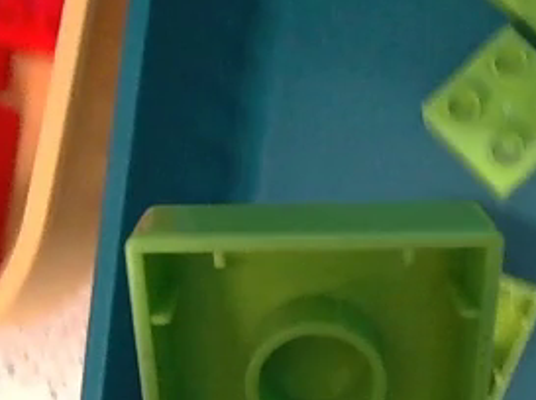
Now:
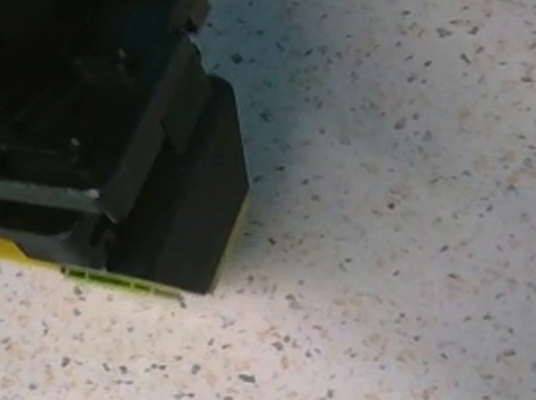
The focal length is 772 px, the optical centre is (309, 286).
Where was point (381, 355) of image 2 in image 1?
out of view
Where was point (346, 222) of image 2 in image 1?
out of view
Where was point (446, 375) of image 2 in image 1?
out of view
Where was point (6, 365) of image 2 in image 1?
out of view
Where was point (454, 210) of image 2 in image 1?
out of view
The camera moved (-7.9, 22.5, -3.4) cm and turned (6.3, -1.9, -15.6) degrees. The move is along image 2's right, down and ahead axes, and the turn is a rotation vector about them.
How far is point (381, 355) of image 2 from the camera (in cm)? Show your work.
In image 1: out of view, so can't triangulate
Depth by eye ≈ 24.0 cm
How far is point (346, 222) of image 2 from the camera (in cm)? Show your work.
In image 1: out of view, so can't triangulate
Depth by eye ≈ 24.9 cm
